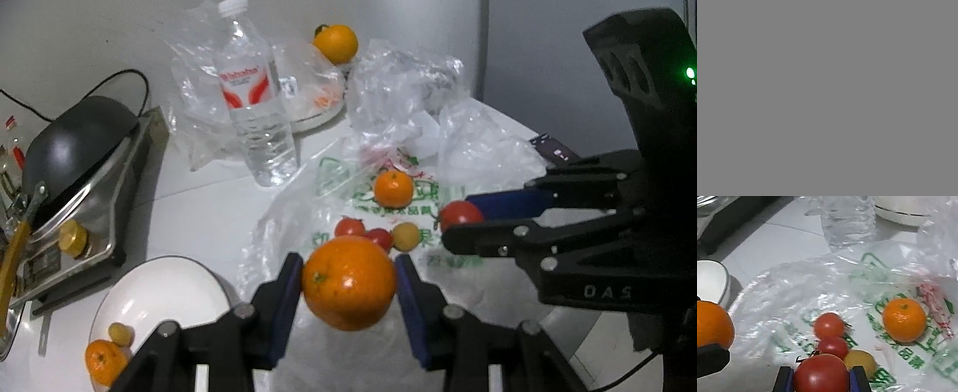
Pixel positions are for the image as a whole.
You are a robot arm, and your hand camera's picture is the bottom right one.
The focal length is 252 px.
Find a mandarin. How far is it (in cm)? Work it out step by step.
Position in the image: (904, 319)
Opposite edges: (904, 298), (904, 344)
Span in pixels = 344 - 298 = 46 px
Actual span ≈ 4.0 cm
Depth = focal length * actual span / span in pixels = 252 * 4.0 / 46 = 21.9 cm
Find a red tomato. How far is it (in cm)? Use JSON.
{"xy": [821, 381], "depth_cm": 11.1}
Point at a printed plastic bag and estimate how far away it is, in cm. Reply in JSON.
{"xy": [910, 363], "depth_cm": 20.5}
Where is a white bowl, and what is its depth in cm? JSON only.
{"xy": [702, 277], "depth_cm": 33.2}
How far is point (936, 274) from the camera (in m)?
0.19
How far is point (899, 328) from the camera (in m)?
0.21
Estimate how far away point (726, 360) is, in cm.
12.6
